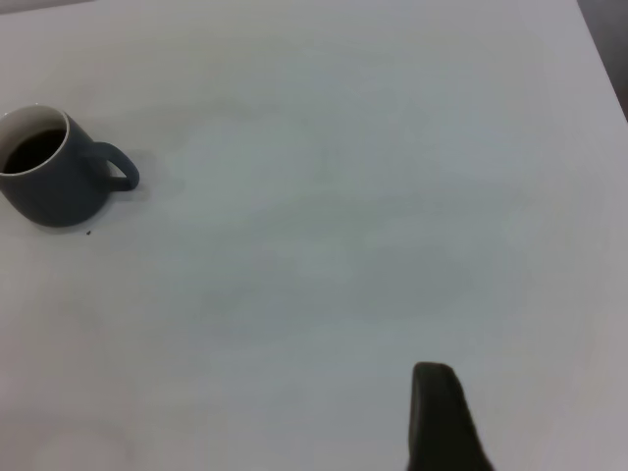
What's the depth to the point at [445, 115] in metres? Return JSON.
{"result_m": 0.600}
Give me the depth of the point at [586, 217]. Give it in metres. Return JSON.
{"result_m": 0.531}
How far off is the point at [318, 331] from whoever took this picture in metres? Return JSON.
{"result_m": 0.499}
